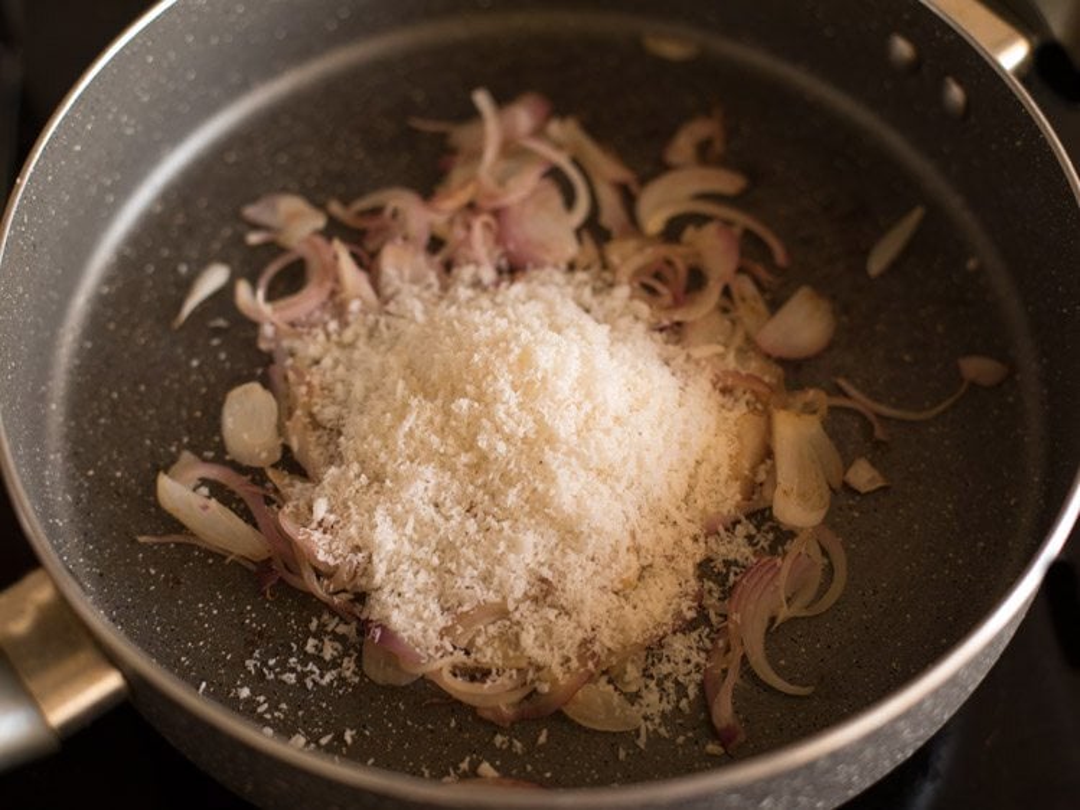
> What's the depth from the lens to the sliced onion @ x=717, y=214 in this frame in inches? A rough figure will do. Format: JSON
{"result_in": 17}
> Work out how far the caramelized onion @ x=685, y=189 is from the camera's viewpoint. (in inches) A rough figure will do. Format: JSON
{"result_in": 17}
